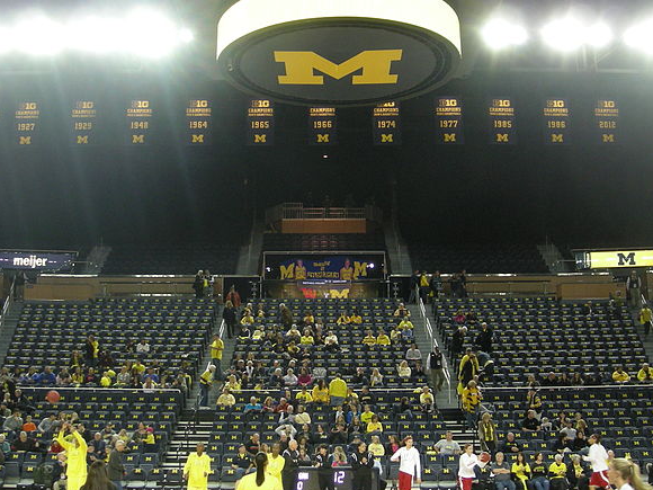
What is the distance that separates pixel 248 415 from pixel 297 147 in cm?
1371

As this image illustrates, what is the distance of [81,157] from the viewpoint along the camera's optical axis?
105 feet

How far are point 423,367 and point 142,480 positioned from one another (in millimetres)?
9032

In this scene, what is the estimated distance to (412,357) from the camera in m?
21.9

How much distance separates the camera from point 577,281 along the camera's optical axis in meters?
29.4

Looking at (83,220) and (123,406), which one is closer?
(123,406)

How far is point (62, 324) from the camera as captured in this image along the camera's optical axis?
24927 mm

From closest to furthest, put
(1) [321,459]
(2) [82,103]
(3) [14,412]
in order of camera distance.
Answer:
(1) [321,459] < (3) [14,412] < (2) [82,103]

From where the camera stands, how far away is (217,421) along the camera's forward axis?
18.6 metres

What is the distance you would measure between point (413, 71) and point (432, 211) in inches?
978

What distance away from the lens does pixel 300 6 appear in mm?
8871

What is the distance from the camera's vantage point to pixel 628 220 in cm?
3420

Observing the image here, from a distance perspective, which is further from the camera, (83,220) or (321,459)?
(83,220)

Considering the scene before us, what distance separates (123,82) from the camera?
23559 millimetres

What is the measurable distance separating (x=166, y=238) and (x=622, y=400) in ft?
68.9

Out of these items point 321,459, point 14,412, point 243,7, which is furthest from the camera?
point 14,412

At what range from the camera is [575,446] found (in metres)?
17.2

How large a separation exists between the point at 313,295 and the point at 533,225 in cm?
1023

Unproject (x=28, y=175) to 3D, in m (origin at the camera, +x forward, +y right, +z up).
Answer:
(33.69, -12.62, 2.96)

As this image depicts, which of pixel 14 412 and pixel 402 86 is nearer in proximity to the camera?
pixel 402 86

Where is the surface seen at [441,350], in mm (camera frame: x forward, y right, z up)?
(23265, 3333, -3050)

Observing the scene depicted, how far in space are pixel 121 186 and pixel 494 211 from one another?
1631 cm

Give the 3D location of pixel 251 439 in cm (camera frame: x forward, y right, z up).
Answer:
(1664, -154, -401)
